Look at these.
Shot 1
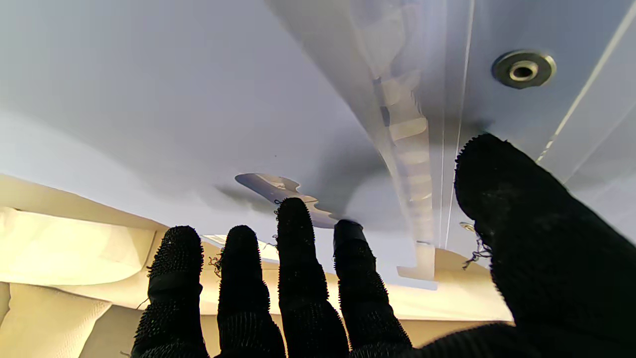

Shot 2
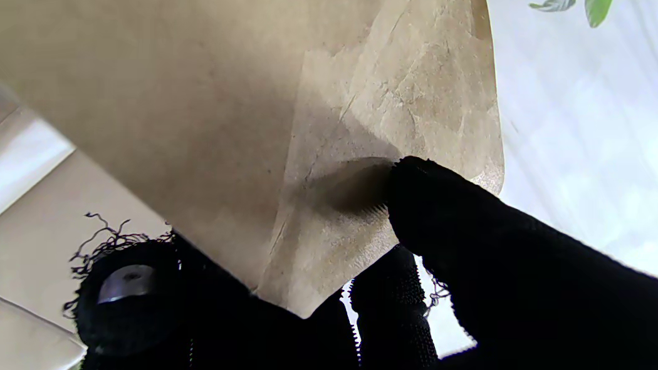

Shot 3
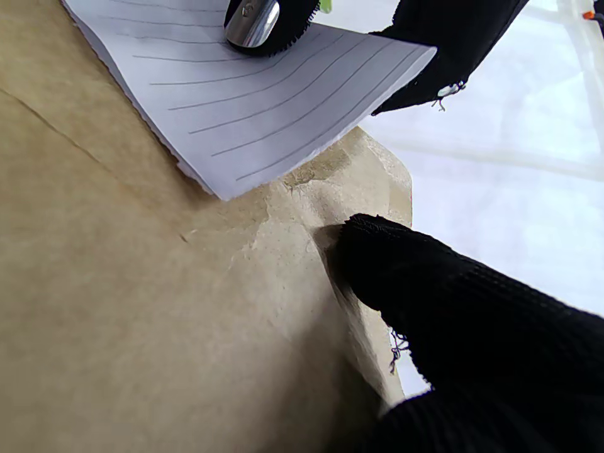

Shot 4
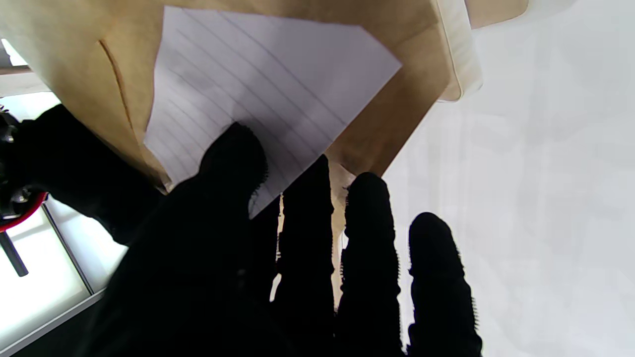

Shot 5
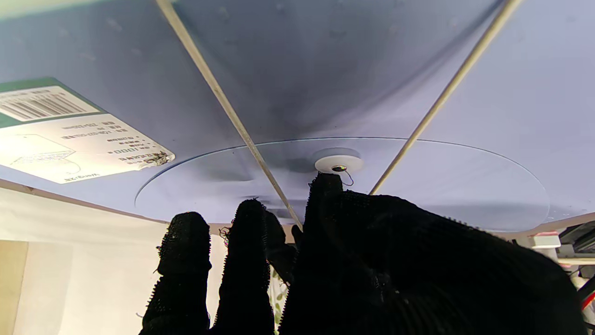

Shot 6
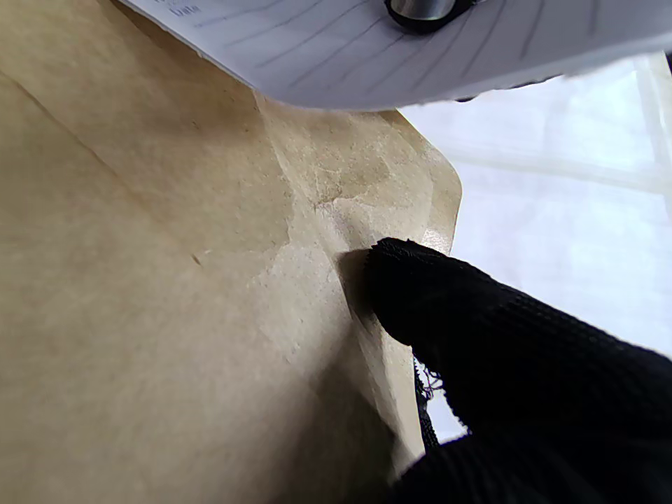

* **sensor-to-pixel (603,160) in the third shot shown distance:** 73.4 cm
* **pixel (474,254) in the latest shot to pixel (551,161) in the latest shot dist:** 25.9 cm
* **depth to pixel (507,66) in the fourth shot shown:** 35.1 cm
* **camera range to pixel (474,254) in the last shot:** 58.4 cm
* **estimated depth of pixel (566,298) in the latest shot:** 59.8 cm
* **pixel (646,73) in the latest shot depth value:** 85.5 cm
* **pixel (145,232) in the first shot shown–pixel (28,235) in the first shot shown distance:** 23.9 cm
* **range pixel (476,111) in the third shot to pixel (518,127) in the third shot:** 9.3 cm
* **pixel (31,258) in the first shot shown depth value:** 50.1 cm
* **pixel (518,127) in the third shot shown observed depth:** 71.6 cm
